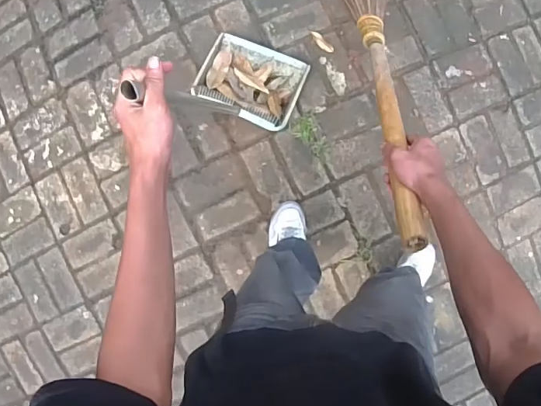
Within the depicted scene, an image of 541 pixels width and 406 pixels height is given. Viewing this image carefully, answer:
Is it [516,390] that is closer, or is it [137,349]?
[516,390]

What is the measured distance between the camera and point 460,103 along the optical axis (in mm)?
1375

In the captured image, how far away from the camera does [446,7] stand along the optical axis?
1355mm

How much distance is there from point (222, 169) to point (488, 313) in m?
1.070

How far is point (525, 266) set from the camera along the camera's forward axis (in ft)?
4.600

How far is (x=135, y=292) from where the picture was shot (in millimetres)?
429

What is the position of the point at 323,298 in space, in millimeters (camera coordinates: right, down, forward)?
(161, 287, 1417)

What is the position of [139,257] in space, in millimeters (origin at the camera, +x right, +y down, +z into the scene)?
(-125, 52, 442)

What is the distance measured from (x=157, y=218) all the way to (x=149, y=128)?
95mm

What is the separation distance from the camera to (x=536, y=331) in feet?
1.204

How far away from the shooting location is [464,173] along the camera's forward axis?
1.370m

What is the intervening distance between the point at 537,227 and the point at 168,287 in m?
1.351

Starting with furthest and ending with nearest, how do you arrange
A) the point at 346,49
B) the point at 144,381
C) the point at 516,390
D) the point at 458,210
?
the point at 346,49, the point at 458,210, the point at 144,381, the point at 516,390

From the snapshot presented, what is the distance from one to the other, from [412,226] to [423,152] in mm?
104

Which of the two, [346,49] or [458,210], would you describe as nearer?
[458,210]

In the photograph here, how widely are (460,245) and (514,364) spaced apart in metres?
0.166

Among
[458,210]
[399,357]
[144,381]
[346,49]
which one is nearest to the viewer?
[144,381]

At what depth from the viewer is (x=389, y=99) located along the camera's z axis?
28.90 inches

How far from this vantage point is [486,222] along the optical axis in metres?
1.386

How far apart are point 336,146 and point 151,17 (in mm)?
693

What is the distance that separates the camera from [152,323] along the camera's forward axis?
1.376 ft

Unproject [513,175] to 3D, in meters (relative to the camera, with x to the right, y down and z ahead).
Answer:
(0.774, -0.096, 1.385)
